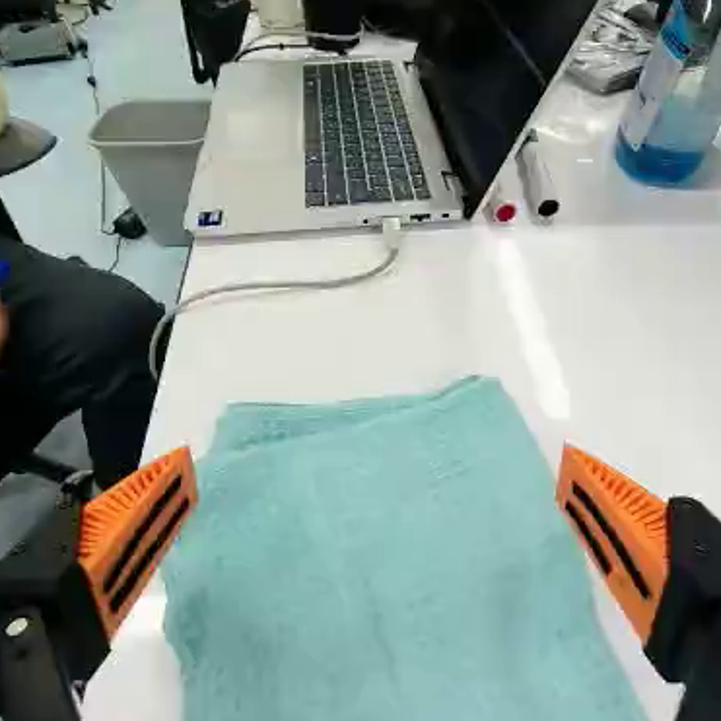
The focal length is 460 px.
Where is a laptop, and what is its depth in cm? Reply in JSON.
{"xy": [364, 133], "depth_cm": 44.4}
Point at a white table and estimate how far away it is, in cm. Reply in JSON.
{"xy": [663, 341], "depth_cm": 30.2}
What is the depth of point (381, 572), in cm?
20.5
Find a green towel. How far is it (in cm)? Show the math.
Location: (391, 591)
Edge pixels: (165, 635), (592, 586)
Apparent size = sqrt((592 - 165)^2 + (635 - 586)^2) = 430 px
True size: about 18.4 cm
Distance = focal length * true size / apparent size = 460 * 18.4 / 430 = 19.7 cm
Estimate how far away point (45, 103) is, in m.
2.214
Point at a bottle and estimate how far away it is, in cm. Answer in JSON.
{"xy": [692, 55], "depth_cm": 33.8}
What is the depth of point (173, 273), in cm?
147.6
